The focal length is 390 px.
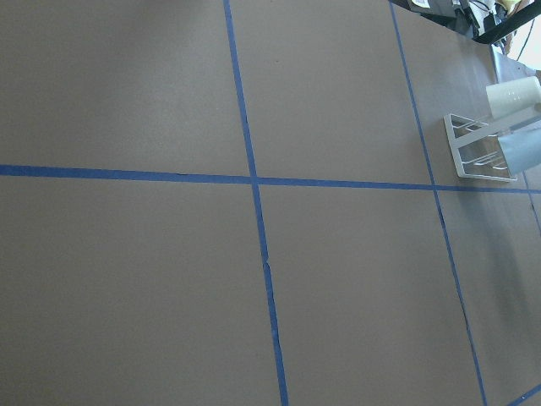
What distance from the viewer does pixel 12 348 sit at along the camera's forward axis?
31.5 cm

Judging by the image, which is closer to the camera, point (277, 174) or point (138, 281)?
point (138, 281)

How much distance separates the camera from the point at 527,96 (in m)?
0.704

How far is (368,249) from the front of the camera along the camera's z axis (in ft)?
1.903

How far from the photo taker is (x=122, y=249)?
15.10 inches

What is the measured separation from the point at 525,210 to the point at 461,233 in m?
0.302

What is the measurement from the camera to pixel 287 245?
498 millimetres

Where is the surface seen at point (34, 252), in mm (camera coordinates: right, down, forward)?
(-206, 41, 342)

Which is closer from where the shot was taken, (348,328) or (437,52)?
(348,328)

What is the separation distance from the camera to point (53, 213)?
1.174ft

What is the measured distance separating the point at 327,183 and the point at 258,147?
0.121 metres

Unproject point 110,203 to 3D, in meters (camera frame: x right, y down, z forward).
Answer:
(-0.159, -0.002, 0.389)

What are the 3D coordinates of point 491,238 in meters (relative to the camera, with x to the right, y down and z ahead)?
(0.444, 0.068, 0.791)

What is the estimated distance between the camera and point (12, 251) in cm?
33.3

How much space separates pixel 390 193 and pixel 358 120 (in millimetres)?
130

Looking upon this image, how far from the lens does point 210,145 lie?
472mm

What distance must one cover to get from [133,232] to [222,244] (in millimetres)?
100

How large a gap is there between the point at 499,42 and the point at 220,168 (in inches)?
46.35

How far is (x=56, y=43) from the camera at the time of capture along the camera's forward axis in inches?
15.70

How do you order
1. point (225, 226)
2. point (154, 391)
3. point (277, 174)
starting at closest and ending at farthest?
point (154, 391)
point (225, 226)
point (277, 174)

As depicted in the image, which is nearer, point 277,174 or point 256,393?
point 256,393

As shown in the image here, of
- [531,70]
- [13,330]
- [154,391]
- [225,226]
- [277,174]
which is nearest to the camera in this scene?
[13,330]

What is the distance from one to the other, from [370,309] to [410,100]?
421 mm
